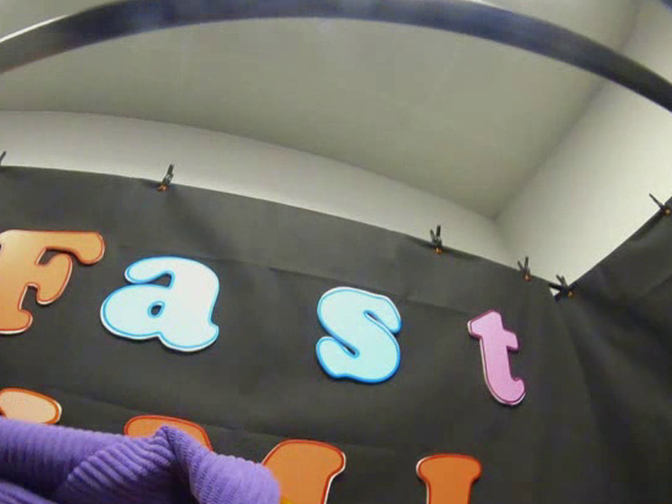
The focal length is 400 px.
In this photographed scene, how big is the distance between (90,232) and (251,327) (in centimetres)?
45.7

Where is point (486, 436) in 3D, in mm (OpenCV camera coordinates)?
(343, 409, 702)

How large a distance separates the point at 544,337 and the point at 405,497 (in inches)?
26.68

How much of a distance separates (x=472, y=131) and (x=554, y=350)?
57.94 inches

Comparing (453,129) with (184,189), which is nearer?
(184,189)

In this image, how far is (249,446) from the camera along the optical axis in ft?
1.760

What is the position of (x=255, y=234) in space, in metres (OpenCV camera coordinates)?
(-0.189, -0.048, 0.919)

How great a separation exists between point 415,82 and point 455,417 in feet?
5.582

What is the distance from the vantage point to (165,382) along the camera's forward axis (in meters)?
0.570

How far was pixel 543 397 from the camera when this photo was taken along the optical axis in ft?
2.744

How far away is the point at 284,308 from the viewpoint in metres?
0.776

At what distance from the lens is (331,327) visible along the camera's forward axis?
0.772 m

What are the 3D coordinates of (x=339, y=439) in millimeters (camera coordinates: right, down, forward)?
(20, 357, 596)

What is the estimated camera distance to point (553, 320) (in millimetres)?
1044

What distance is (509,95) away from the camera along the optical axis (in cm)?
180.5

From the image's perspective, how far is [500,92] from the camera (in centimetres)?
178.7

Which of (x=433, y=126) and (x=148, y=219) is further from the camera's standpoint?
(x=433, y=126)

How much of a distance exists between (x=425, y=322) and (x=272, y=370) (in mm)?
391

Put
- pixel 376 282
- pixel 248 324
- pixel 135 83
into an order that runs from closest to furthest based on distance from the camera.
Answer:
pixel 248 324 → pixel 376 282 → pixel 135 83

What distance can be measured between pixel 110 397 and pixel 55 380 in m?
0.109

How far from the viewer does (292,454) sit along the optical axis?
0.548 metres

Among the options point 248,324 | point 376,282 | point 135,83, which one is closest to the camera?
point 248,324
